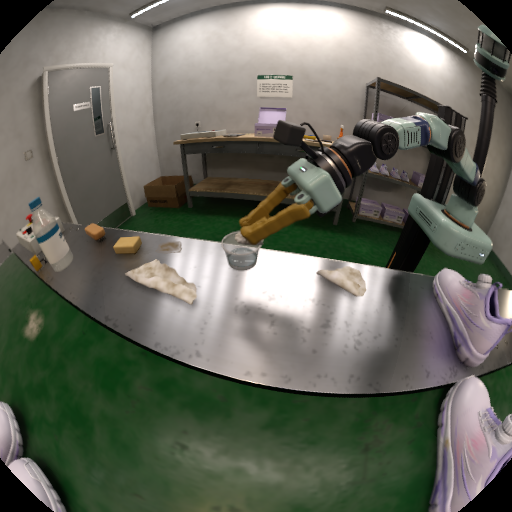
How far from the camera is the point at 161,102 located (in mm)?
1990

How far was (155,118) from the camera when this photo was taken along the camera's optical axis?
7.086 ft

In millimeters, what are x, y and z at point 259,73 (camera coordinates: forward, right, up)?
(1616, 41, 2160)

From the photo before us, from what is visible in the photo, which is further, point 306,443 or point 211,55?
point 211,55

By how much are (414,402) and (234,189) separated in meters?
2.27

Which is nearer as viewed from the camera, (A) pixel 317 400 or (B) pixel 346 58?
(A) pixel 317 400

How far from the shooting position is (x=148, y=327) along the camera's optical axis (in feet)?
0.79

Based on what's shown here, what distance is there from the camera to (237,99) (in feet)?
6.17

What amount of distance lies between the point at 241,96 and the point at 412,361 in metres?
2.71

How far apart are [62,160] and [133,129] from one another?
46.75 inches

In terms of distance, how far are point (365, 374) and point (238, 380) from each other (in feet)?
0.52

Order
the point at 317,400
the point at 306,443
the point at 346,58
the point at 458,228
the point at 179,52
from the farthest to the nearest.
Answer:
the point at 179,52 > the point at 346,58 > the point at 458,228 > the point at 317,400 > the point at 306,443

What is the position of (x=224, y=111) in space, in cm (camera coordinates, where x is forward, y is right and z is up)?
(200.8, -40.0, 183.6)

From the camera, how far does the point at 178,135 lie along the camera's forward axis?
2305mm

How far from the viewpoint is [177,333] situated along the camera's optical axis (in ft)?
0.78

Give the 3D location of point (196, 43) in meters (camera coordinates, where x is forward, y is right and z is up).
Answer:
(1.376, -0.772, 2.755)

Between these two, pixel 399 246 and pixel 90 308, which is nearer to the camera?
pixel 90 308

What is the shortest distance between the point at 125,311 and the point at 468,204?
808 mm

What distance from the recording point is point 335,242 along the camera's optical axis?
5.847ft

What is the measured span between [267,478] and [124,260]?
0.44 meters

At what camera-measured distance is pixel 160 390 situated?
17.7cm

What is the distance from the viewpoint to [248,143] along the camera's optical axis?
5.621ft

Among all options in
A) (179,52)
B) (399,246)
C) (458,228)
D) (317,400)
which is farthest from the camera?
(179,52)
